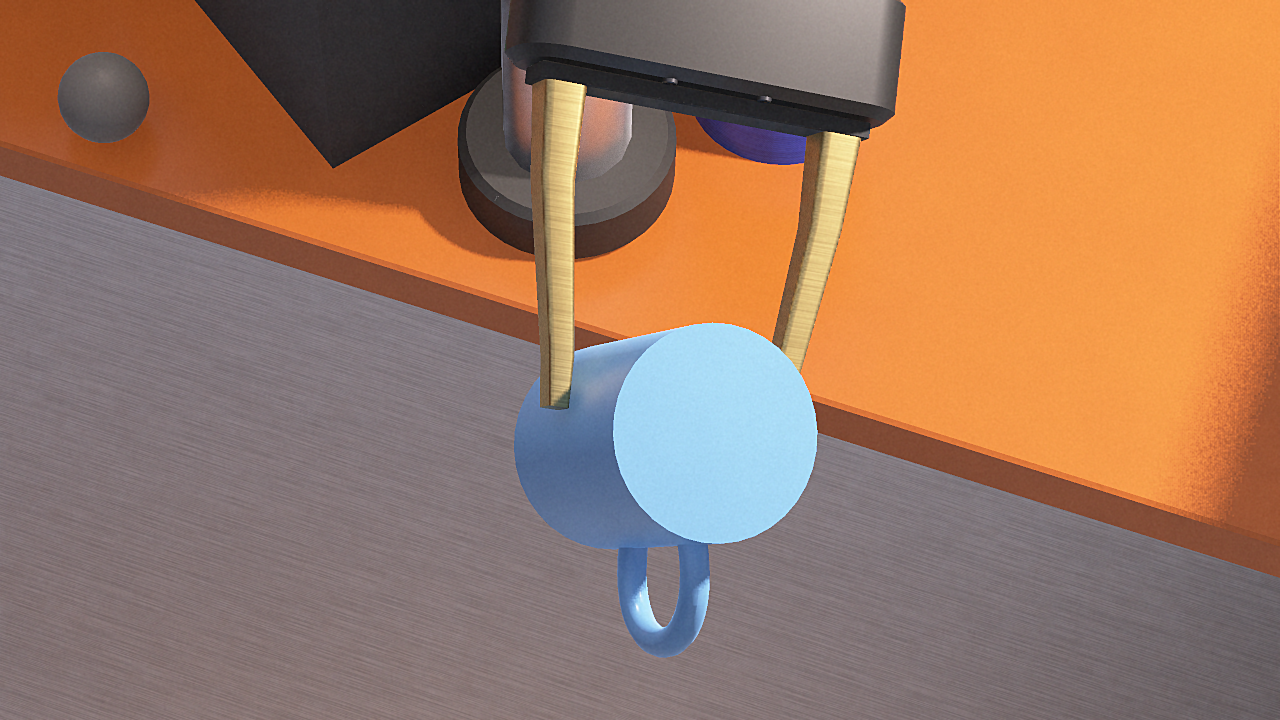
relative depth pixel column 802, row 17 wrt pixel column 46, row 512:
-1.26 metres.
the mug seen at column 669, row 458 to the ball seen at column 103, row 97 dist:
0.59 metres.
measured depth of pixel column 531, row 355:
2.47 metres.
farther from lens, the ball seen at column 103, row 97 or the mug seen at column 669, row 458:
The ball.
